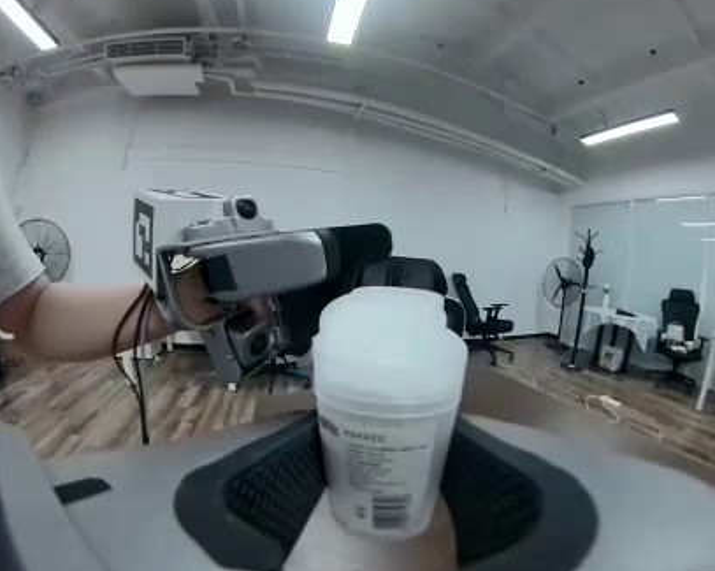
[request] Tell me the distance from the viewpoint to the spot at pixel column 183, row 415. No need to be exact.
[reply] Around 1.5 m.
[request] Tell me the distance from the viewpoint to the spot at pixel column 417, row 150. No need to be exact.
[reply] Around 3.1 m.
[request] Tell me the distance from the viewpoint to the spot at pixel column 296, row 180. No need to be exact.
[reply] Around 2.8 m.
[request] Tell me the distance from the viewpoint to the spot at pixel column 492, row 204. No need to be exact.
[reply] Around 3.4 m.
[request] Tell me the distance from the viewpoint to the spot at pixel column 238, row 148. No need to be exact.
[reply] Around 2.6 m.
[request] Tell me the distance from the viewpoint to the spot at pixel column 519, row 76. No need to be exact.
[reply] Around 2.5 m.
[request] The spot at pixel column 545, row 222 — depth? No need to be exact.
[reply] Its depth is about 3.6 m.
